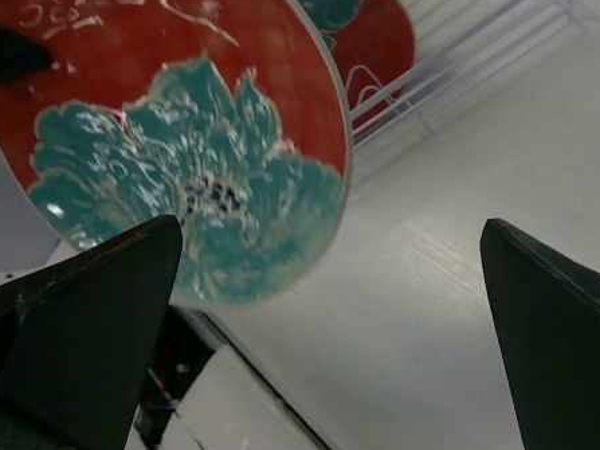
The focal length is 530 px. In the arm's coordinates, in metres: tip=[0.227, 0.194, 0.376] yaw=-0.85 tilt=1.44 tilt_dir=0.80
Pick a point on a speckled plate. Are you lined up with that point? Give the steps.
Speckled plate: at (189, 101)
Spot straight below the gripper: (571, 393)
Offset right in the image ≈ -0.103 m
Offset up in the image ≈ 0.104 m
Image right, in the arm's axes = (cos(yaw), sin(yaw)) = (cos(-0.85), sin(-0.85)) = (0.660, -0.751)
Image up, in the arm's axes = (-sin(yaw), cos(yaw)) = (0.751, 0.660)
Move = offset right * image right + offset up * image up = -0.103 * (0.660, -0.751) + 0.104 * (0.751, 0.660) = (0.010, 0.146) m
New position = tip + move = (0.227, 0.194) + (0.010, 0.146) = (0.237, 0.340) m
Distance to move = sqrt(0.010^2 + 0.146^2) = 0.146 m
Lined up (within 0.02 m)? 0.146 >= 0.02, so no
